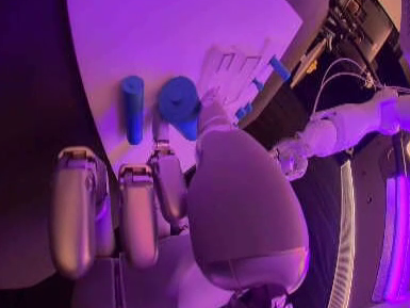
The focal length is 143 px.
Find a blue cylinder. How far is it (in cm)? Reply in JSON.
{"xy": [132, 108], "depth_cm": 8.9}
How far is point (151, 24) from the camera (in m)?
0.071
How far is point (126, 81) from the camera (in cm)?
8.2
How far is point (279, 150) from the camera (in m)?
0.402
